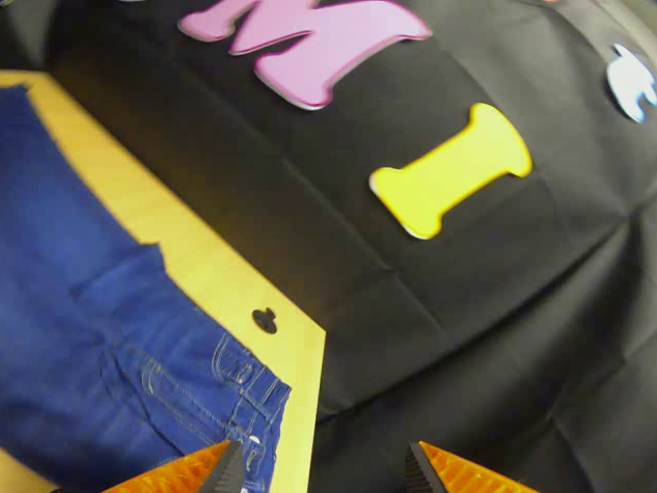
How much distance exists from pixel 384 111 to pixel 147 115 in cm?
41.8

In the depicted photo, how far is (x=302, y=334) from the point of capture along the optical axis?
62.4 cm

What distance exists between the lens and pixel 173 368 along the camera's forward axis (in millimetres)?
303

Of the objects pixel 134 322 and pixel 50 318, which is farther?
pixel 134 322

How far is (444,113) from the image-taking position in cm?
50.9

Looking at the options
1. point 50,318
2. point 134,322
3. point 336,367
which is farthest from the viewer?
point 336,367

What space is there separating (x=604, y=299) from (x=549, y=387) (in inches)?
10.40

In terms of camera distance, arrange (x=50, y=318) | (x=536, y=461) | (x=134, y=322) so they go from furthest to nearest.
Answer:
1. (x=536, y=461)
2. (x=134, y=322)
3. (x=50, y=318)

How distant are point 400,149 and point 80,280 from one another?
0.511 metres

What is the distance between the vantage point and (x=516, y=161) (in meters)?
0.541

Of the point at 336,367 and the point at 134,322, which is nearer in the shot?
the point at 134,322

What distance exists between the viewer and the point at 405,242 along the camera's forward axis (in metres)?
0.607

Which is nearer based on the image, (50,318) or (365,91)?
(50,318)

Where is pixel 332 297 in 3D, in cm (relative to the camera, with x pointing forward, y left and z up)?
(66.2, -0.9, -11.6)

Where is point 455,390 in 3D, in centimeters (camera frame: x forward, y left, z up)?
(66.4, -30.1, -37.0)

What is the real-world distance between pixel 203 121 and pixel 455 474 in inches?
24.02

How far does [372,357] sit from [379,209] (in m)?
0.401

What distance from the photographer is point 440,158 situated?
0.539m

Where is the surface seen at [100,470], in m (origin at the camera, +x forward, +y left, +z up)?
(0.147, 0.174, -0.179)

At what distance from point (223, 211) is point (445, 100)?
1.492 feet

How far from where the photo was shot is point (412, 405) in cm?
70.1

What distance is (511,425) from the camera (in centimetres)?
54.1

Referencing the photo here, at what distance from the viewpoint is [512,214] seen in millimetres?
586
